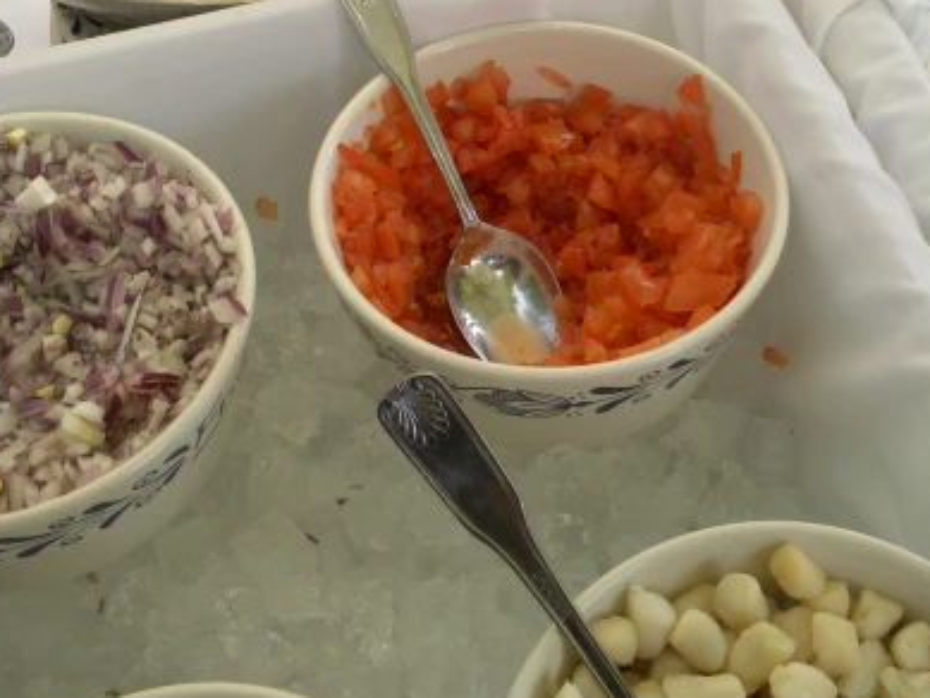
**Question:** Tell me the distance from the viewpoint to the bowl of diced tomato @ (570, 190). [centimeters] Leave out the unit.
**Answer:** 79.5

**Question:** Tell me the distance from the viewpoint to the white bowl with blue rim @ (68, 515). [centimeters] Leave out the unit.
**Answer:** 65.5

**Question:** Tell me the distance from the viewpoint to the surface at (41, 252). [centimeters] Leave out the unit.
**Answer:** 73.3

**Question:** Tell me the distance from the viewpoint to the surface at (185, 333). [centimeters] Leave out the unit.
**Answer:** 71.1

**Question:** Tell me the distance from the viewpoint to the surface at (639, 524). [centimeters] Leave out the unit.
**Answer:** 76.8

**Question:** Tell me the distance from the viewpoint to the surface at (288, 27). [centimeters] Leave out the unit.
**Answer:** 79.1

